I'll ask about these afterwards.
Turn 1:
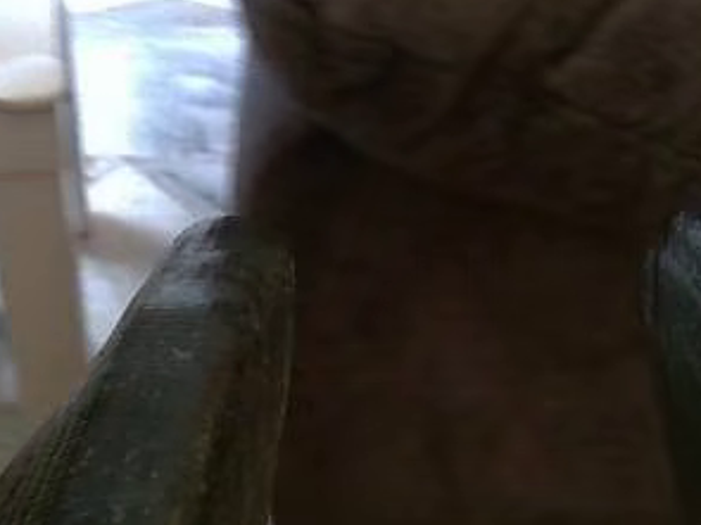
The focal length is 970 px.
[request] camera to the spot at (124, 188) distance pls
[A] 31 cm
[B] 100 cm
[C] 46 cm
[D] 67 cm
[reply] [B]
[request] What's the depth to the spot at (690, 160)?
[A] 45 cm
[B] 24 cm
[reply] [B]
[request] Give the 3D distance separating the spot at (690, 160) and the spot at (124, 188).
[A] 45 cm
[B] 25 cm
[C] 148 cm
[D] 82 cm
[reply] [D]
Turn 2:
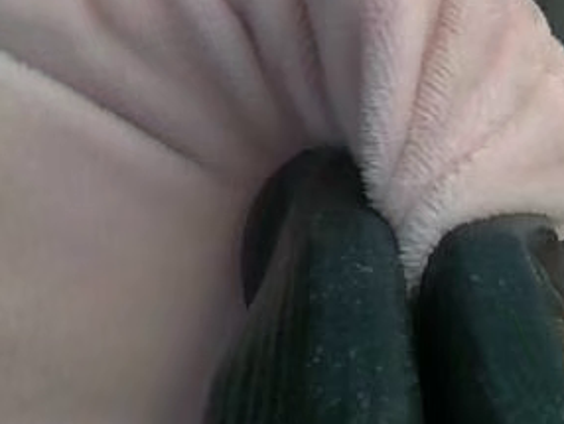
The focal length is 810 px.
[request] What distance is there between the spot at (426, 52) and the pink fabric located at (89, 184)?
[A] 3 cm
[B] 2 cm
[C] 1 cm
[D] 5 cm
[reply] [D]
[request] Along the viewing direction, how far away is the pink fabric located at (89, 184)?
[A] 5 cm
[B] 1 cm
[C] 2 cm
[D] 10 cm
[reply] [D]
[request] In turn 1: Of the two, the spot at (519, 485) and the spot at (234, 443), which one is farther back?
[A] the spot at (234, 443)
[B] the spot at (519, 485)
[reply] [B]
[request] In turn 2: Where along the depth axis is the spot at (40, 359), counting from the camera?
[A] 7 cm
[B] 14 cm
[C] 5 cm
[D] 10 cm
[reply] [D]
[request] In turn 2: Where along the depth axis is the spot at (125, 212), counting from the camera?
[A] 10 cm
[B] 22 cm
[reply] [A]
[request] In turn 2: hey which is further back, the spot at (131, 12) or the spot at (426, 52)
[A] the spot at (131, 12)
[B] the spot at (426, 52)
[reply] [A]
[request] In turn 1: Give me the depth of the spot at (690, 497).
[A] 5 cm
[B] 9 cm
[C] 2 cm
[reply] [B]
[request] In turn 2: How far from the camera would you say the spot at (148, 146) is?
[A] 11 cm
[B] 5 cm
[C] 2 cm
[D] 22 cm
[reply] [A]
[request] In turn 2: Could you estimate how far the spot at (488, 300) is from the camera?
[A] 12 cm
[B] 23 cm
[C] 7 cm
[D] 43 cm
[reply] [C]
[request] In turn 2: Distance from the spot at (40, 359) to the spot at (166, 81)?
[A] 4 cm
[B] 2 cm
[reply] [A]
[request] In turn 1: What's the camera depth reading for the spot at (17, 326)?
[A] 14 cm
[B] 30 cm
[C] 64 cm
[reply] [C]
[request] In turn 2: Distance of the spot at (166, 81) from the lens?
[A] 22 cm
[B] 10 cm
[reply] [B]
